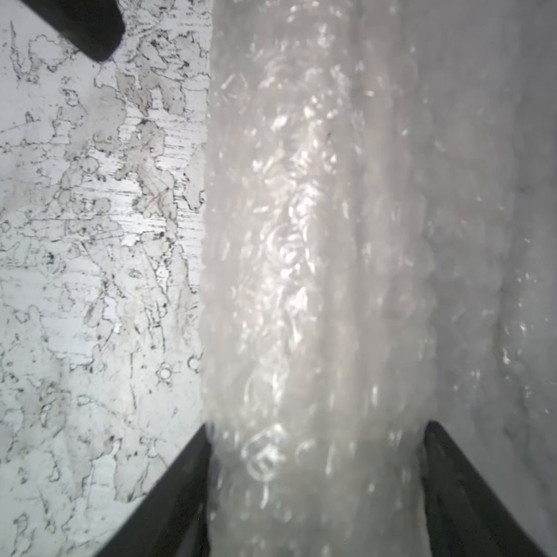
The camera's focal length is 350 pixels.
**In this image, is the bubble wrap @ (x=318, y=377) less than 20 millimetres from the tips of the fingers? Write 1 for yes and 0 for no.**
0

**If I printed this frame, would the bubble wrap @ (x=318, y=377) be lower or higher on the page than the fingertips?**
higher

